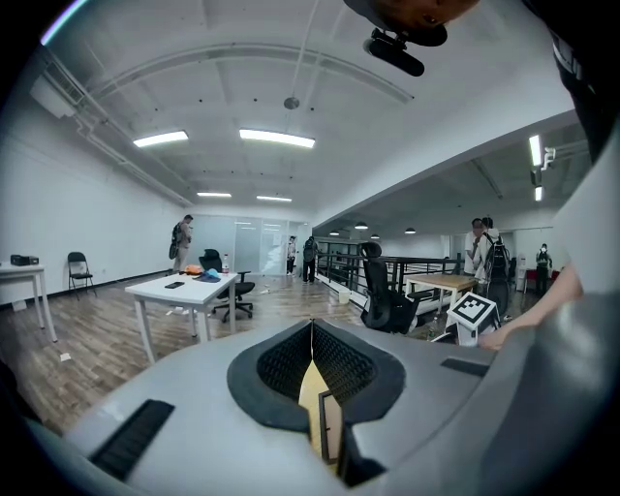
the white table at pixel x=189, y=288 observed depth = 0.85 metres
3D dist the white table at pixel x=189, y=288 to the surface at x=235, y=211 = 5.25 metres
the office chair at pixel x=383, y=290 → the surface at x=262, y=197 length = 4.95 metres
farther of the surface at x=356, y=119 and the office chair at pixel x=383, y=290 = the surface at x=356, y=119
